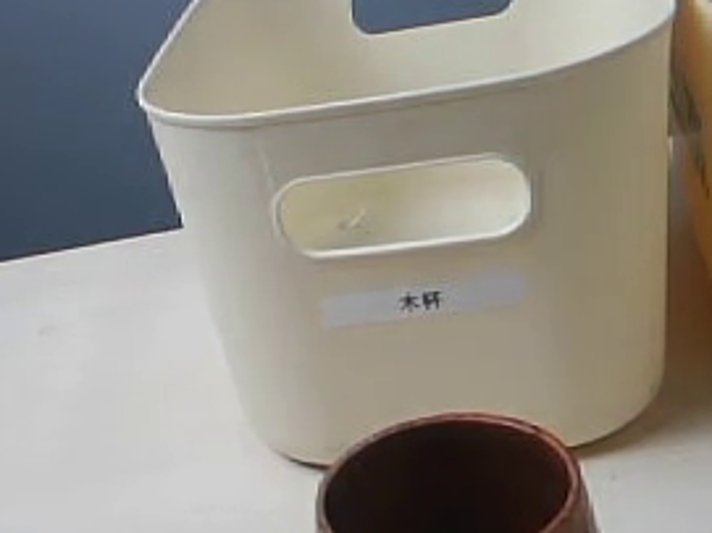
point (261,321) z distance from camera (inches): 18.6
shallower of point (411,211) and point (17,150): point (411,211)
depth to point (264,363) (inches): 19.1
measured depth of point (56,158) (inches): 42.5
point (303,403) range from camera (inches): 19.2
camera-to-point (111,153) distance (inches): 42.5
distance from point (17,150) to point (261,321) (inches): 26.0
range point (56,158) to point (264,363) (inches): 25.4
